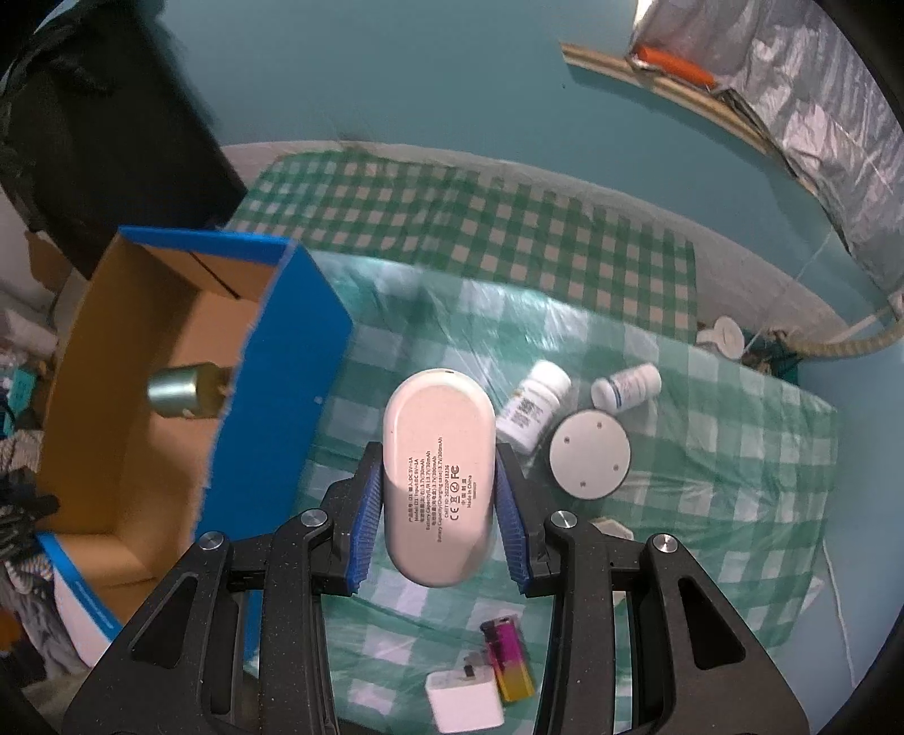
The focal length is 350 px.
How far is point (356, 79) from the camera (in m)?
0.550
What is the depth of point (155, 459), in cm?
24.4
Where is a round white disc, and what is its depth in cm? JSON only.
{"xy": [591, 455], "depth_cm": 20.1}
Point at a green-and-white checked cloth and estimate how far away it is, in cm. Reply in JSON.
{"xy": [707, 481], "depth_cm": 20.9}
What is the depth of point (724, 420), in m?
0.222
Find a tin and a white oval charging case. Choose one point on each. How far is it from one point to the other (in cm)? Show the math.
Tin: pixel (181, 390), depth ≈ 21.7 cm
White oval charging case: pixel (438, 475), depth ≈ 9.6 cm
Offset across the image ≈ 19.9 cm
Depth offset = 21.7 - 9.6 = 12.1 cm
Total distance = √(offset across the image² + depth offset²) = √(19.9² + 12.1²) = 23.3 cm
